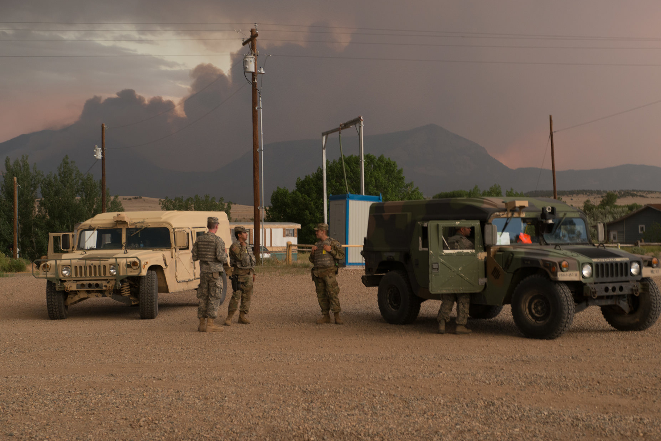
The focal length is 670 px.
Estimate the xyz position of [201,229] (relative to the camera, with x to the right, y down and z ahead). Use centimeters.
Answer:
(-283, 19, 1466)

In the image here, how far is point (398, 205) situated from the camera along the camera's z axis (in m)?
11.6

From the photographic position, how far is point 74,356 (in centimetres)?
869

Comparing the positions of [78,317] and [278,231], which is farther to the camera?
[278,231]

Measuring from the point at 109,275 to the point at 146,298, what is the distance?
791 mm

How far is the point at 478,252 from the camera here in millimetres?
10043

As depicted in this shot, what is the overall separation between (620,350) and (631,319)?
1.76 metres

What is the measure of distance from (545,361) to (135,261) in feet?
25.1

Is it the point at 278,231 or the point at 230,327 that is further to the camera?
the point at 278,231

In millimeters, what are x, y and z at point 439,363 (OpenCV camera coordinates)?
(1265, 1658, 7699)

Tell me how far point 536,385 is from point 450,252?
3736 mm

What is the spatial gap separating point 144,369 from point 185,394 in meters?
1.55

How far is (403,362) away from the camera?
781 cm

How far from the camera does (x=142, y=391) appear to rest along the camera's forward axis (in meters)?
6.50

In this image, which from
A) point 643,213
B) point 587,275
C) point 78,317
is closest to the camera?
point 587,275

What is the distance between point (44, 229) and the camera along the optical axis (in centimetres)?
4607

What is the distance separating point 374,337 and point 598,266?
3.35 m

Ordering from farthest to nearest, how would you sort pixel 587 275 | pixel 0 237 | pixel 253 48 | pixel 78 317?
pixel 0 237 > pixel 253 48 > pixel 78 317 > pixel 587 275

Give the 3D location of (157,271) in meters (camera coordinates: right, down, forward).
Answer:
(-3.40, 1.01, 13.13)

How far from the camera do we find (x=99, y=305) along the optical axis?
16.0 meters

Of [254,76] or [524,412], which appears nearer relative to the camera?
[524,412]

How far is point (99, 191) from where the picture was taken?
49324 millimetres

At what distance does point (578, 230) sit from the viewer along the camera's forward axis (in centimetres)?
1047
